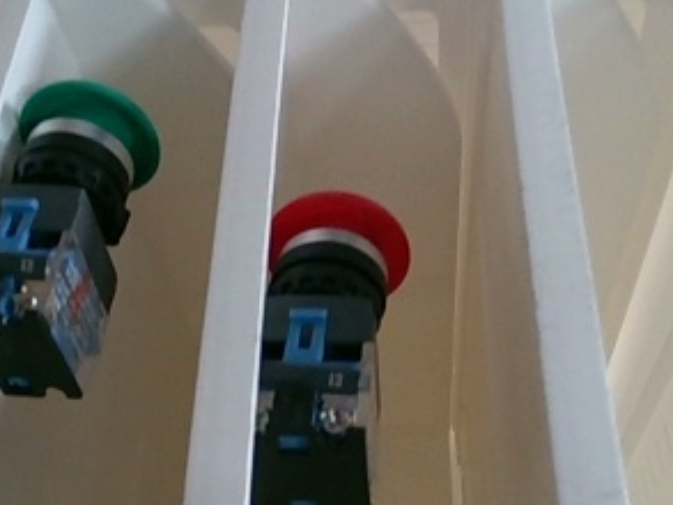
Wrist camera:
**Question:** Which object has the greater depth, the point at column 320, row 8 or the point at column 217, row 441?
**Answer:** That would be the point at column 320, row 8.

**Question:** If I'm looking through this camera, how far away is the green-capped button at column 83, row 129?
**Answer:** Close to 222 mm.

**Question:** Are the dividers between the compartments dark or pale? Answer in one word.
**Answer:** Pale

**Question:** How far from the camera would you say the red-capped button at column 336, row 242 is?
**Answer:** Its depth is about 218 mm.

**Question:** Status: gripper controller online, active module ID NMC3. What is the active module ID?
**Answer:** It is NMC3.

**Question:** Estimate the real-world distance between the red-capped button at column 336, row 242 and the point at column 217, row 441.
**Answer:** My estimate is 64 mm.

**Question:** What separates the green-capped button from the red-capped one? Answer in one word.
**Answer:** Divider

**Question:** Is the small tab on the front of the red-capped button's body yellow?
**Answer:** No, the small tab on its body is blue.

